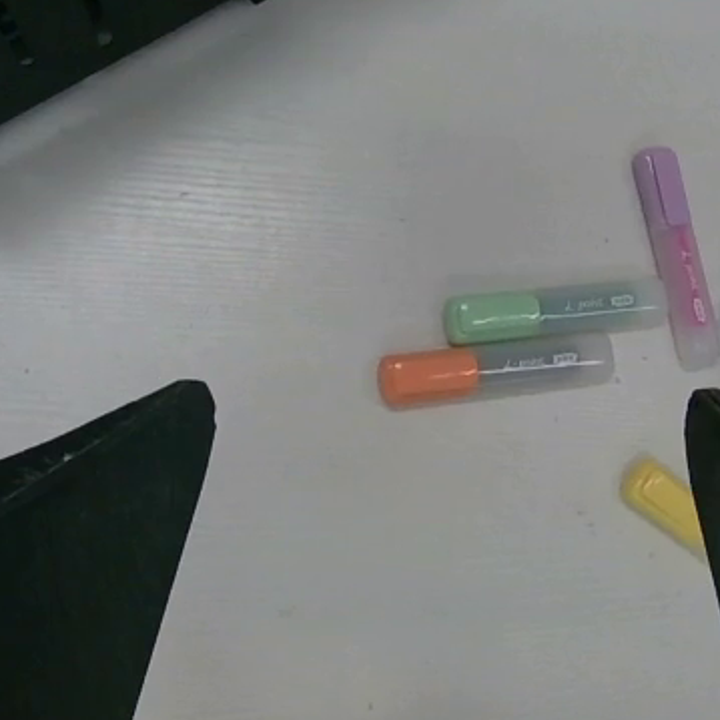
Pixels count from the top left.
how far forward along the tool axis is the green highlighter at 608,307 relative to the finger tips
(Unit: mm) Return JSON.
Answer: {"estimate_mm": 175}
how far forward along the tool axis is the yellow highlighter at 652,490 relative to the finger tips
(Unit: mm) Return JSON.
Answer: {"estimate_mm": 94}
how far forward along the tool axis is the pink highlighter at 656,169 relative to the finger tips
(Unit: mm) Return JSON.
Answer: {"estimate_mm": 240}
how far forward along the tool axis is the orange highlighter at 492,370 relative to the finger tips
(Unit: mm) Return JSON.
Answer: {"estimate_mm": 136}
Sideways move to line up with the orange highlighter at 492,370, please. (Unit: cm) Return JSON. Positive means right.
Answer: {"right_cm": 1.4}
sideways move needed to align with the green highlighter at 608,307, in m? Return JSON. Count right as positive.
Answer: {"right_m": 0.074}
